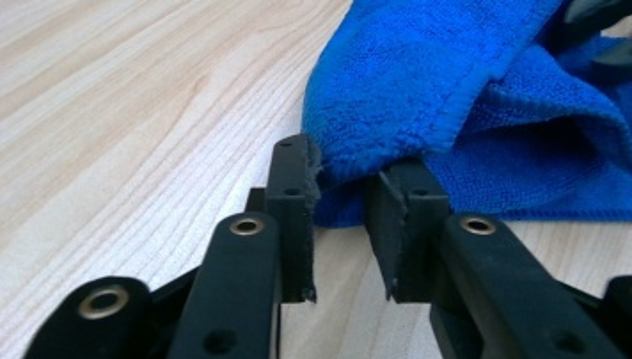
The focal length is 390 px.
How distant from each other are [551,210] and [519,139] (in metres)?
0.031

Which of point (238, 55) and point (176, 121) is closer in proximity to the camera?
point (176, 121)

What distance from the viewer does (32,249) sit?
0.141 metres

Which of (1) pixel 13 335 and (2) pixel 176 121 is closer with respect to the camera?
(1) pixel 13 335

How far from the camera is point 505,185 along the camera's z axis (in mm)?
141

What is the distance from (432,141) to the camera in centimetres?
9.6

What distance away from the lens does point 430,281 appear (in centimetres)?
8.8

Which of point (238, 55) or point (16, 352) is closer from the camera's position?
point (16, 352)

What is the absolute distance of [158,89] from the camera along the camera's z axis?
0.615 ft

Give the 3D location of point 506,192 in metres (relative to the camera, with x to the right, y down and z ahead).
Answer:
(0.069, 0.005, 0.140)

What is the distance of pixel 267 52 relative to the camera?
20.5cm

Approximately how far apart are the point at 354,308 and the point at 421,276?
5.3 cm

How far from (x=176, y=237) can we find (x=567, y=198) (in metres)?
0.155

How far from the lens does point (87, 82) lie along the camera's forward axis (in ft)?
0.621

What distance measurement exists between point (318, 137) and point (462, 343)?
6.6 centimetres

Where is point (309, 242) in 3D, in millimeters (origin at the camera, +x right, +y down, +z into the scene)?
(-1, 14, 85)

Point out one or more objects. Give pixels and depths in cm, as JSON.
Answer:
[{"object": "blue cloth", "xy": [458, 80], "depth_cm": 10.5}]

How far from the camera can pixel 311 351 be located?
12.6 cm
